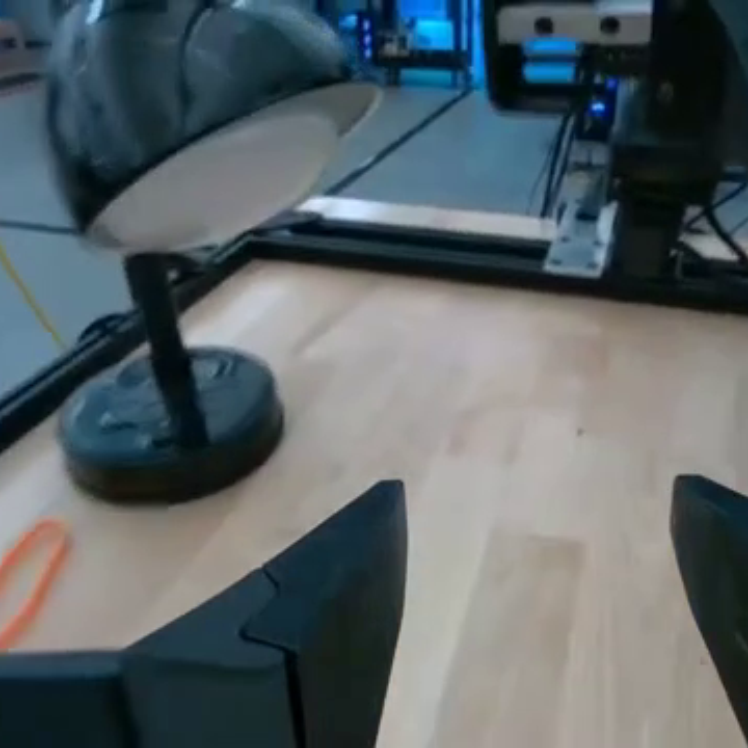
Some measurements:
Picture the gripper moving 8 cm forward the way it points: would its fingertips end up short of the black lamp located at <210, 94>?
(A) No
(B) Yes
B
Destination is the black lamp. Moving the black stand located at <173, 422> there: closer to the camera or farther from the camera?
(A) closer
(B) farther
A
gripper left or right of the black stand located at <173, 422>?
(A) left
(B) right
B
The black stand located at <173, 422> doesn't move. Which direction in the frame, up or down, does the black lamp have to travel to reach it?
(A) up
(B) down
B
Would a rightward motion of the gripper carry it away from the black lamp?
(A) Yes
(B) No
A
